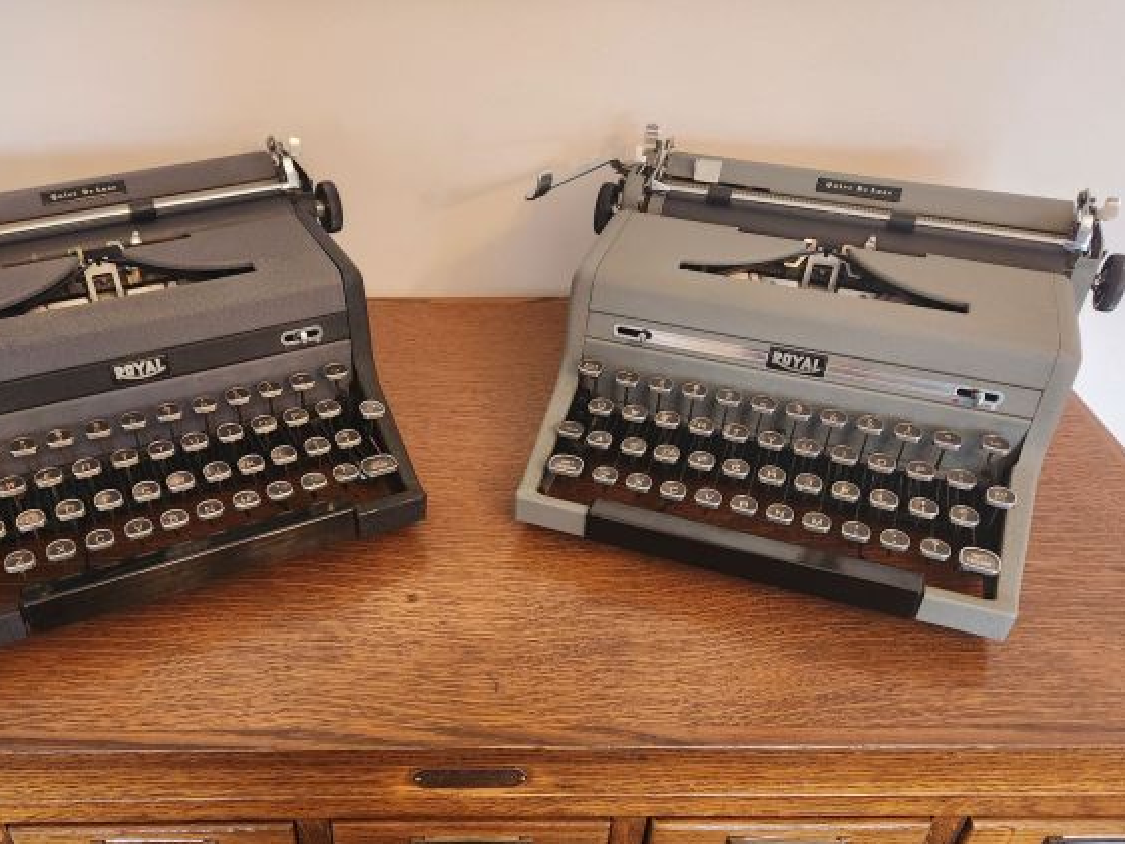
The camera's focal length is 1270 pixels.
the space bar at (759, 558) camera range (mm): 685
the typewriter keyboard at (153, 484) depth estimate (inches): 27.8
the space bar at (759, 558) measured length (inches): 7.3
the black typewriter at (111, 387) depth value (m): 0.709
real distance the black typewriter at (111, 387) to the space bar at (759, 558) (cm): 36.9
